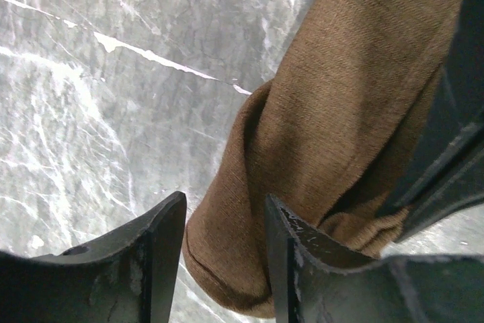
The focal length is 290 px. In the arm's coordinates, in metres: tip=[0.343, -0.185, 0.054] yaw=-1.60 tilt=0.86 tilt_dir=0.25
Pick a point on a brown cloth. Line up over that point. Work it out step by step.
Brown cloth: pixel (328, 124)
Spot straight below the gripper: (225, 196)
Gap right in the picture ≈ 0.050 m
Gap up in the picture ≈ 0.038 m
Picture right, in the arm's axes = (cos(yaw), sin(yaw)) = (cos(-1.60), sin(-1.60)) = (-0.029, -1.000)
Picture up, in the arm's axes = (-sin(yaw), cos(yaw)) = (1.000, -0.029)
Move = gap right · picture right + gap up · picture up = 0.050 · (-0.029, -1.000) + 0.038 · (1.000, -0.029) = (0.037, -0.051) m
New position = tip + move = (0.343, -0.185) + (0.037, -0.051) = (0.380, -0.236) m
Length of the move = √(0.037² + (-0.051)²) = 0.063 m
Lined up to begin with (within 0.02 m)? 0.063 ≥ 0.02, so no
